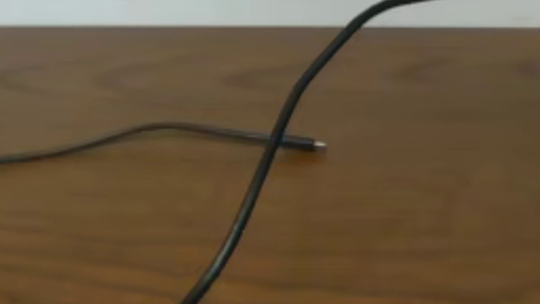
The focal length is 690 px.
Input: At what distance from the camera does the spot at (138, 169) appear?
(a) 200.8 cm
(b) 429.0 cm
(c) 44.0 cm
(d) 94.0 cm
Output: c
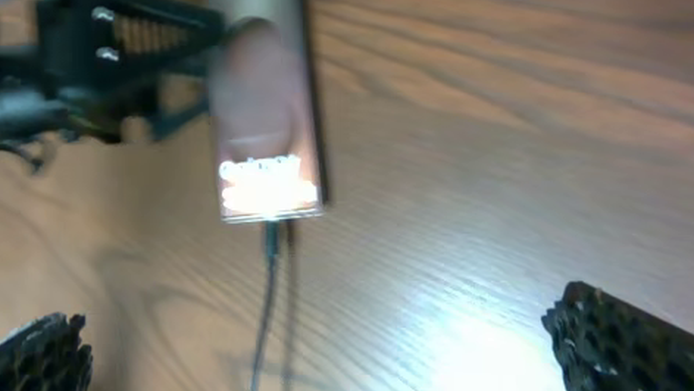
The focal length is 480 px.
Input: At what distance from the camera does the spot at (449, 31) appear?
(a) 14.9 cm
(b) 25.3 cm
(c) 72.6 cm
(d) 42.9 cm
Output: b
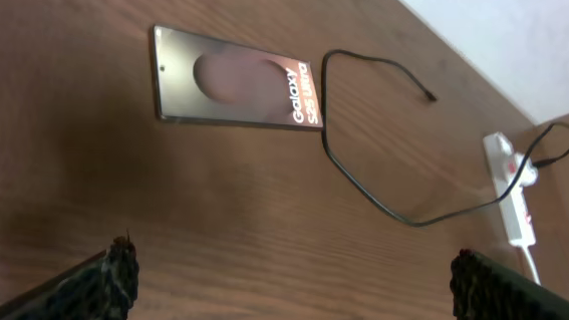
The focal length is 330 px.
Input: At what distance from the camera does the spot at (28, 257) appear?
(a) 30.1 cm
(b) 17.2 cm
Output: b
